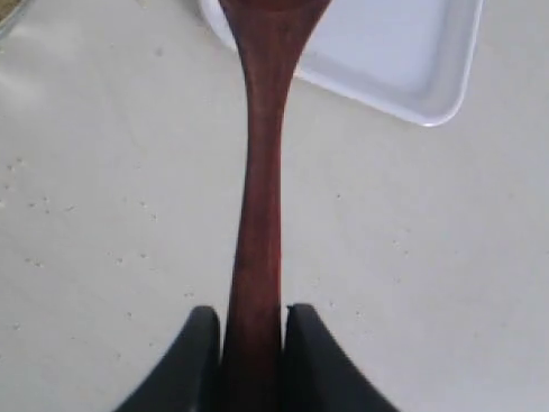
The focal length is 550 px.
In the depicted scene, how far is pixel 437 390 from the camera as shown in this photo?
0.392m

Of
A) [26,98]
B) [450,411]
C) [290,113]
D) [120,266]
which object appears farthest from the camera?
[450,411]

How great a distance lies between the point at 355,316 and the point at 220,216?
0.375ft

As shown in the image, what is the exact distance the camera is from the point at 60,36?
0.885 ft

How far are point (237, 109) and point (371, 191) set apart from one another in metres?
0.106

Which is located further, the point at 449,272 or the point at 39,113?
the point at 449,272

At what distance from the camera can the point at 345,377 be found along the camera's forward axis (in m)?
0.088

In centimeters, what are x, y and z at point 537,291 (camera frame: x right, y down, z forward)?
(20.2, 6.6, 43.9)

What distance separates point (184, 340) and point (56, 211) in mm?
195

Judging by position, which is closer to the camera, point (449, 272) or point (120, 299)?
point (120, 299)

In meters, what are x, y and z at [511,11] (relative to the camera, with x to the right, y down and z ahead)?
(0.175, -0.144, 0.419)

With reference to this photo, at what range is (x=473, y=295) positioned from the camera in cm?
40.7

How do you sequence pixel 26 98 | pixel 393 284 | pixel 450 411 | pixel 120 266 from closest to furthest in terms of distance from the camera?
pixel 26 98 < pixel 120 266 < pixel 393 284 < pixel 450 411

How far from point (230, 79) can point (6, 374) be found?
0.190 metres

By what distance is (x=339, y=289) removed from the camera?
351 millimetres

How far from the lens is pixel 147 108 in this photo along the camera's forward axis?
290 mm

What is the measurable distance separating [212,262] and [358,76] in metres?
0.150

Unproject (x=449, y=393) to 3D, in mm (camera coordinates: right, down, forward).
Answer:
(122, 131, 397)

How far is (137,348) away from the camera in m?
0.290

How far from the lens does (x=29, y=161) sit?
0.263 meters

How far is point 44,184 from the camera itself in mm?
267

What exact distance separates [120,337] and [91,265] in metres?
0.041

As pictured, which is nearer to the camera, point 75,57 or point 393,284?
point 75,57
